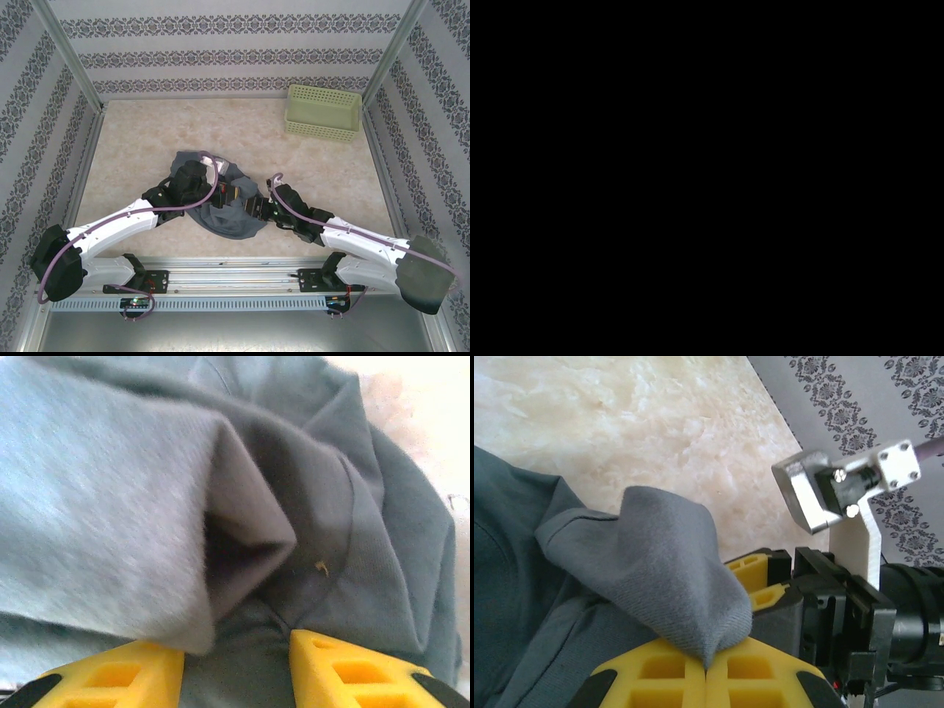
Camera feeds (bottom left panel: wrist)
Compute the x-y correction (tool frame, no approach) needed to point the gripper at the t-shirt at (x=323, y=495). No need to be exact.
3cm right, then 4cm up.

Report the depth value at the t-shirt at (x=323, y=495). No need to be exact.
Approx. 10cm.

